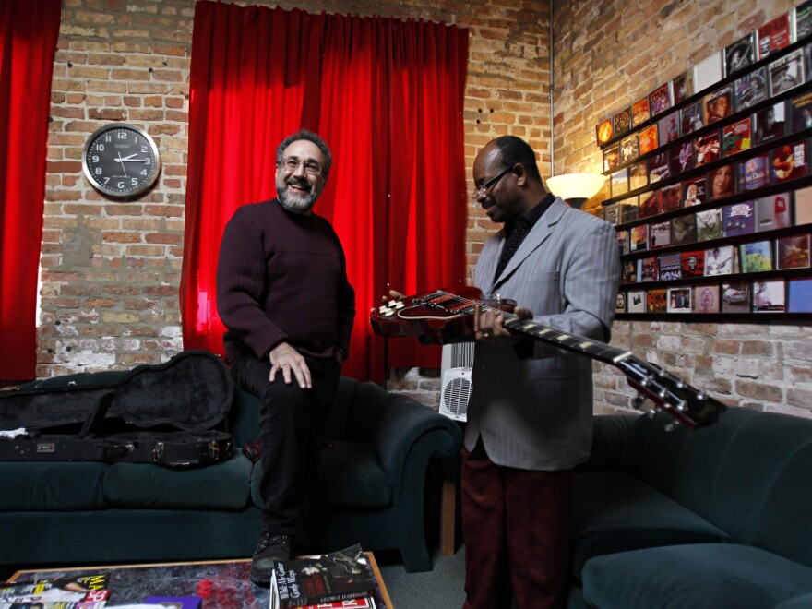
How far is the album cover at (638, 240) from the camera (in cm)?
269.9
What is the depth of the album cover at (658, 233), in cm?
254.9
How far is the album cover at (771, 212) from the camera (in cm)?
196.6
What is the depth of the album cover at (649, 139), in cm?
264.3
